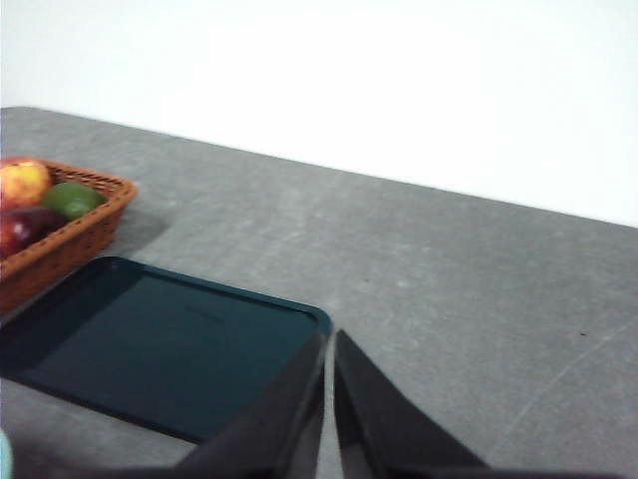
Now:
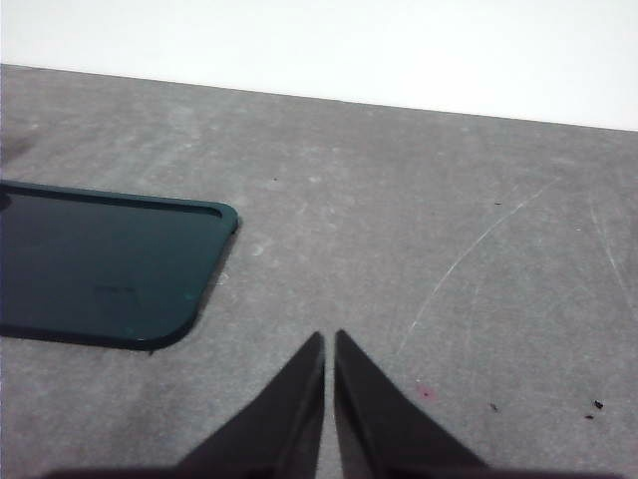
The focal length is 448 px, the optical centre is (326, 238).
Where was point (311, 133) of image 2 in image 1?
[404, 227]
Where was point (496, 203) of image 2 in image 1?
[582, 333]
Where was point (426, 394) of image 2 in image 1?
out of view
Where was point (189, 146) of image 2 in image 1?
[295, 235]
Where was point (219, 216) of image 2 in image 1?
[315, 321]
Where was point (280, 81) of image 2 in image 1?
[380, 166]
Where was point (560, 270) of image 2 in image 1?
[636, 427]
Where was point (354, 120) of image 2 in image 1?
[446, 213]
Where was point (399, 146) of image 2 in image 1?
[488, 249]
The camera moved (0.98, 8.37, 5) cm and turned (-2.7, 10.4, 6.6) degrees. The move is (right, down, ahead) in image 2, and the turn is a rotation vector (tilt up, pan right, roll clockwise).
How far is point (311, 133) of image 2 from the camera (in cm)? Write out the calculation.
Match in image 1: (404, 227)
Lens distortion: small
With the camera's turn undone = (404, 227) rotated by (2.7, -10.4, -6.6) degrees = (319, 202)
Parallax in y = 202 - 133 = 69 px
Pixels from centre = 202 - 238 = -36 px
Depth = (focal length · move down - pixels from centre · move ahead) / parallax = (448 · 8.37 - (-36) · 5) / 69 = (3749.76 - (-180)) / 69 = 3929.76 / 69 = 57.0 cm
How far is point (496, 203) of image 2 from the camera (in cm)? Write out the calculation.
Match in image 1: (582, 333)
Lens distortion: small
With the camera's turn undone = (582, 333) rotated by (2.7, -10.4, -6.6) degrees = (489, 281)
Parallax in y = 281 - 203 = 78 px
Pixels from centre = 281 - 238 = 43 px
Depth = (focal length · move down - pixels from centre · move ahead) / parallax = (448 · 8.37 - 43 · 5) / 78 = (3749.76 - 215) / 78 = 3534.76 / 78 = 45.3 cm
